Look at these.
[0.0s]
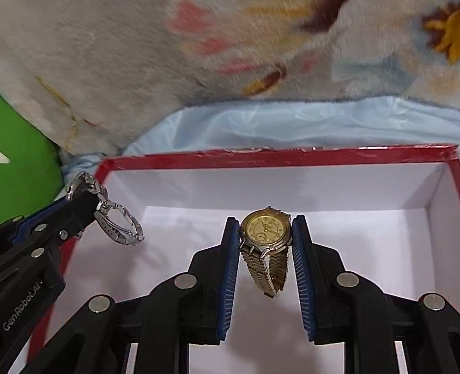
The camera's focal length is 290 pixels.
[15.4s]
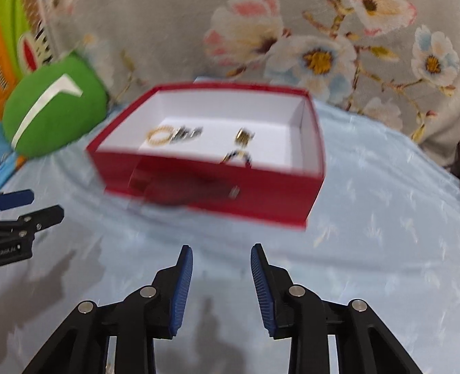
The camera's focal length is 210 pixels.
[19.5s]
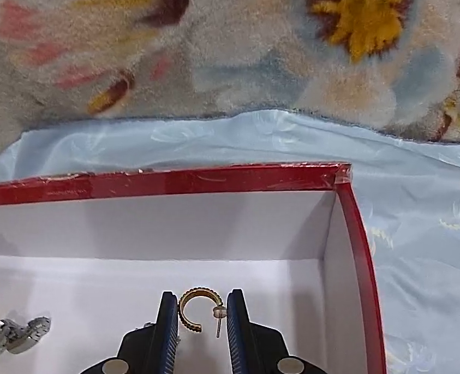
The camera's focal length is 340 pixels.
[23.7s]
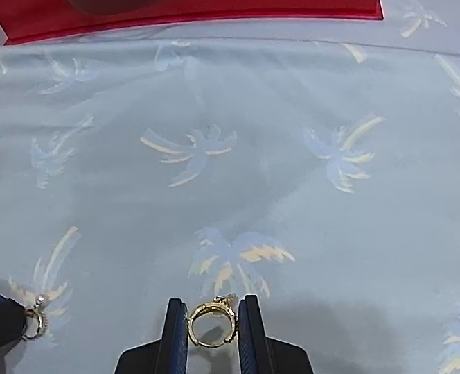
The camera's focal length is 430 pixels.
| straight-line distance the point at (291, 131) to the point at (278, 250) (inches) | 2.7 |
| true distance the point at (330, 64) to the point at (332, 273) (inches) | 5.0 |
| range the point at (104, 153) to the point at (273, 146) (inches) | 3.6 |
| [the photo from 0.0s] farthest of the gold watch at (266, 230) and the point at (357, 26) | point at (357, 26) |
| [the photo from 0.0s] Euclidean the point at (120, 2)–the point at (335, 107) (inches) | 9.4 |
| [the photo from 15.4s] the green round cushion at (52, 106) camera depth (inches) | 15.7 |
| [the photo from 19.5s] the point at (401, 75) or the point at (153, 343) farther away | point at (401, 75) |
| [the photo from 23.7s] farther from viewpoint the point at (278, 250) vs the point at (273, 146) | point at (273, 146) |
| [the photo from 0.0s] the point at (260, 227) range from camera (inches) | 4.5 |
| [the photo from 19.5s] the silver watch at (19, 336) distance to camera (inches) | 7.8 |
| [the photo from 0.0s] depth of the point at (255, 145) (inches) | 11.4 |
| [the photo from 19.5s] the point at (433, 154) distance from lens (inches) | 10.4 |
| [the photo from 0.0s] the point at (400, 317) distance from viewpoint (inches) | 2.4 |
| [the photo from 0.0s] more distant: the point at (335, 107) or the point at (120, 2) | point at (335, 107) |
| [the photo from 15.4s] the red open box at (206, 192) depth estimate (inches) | 9.7 |
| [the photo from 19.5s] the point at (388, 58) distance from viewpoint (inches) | 8.4 |
